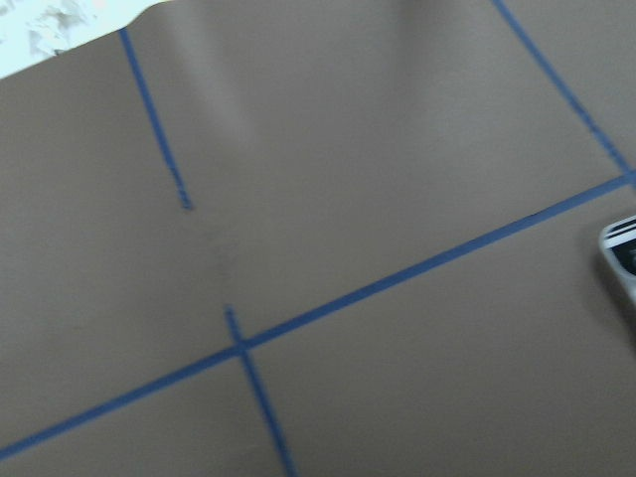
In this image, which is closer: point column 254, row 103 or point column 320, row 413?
point column 320, row 413
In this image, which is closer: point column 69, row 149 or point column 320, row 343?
point column 320, row 343
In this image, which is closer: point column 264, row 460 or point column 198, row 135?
point column 264, row 460
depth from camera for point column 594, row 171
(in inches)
17.1 in
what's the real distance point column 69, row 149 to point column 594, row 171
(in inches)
20.4 in
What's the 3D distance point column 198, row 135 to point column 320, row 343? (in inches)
9.6 in
